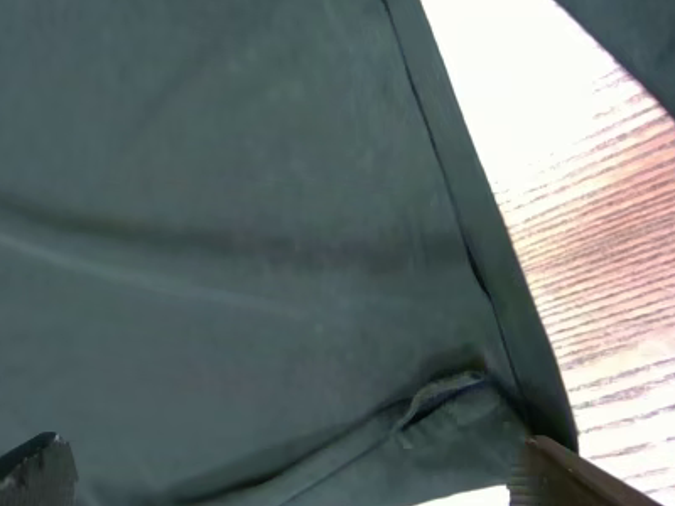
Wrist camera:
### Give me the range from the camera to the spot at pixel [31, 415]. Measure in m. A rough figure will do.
0.32 m

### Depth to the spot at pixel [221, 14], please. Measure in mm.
222 mm

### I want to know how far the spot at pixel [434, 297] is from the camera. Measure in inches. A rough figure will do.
9 in

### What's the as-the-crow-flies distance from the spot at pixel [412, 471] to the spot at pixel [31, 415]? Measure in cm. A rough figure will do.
24 cm

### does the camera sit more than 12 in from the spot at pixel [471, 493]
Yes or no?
no

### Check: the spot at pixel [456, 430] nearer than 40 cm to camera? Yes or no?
yes

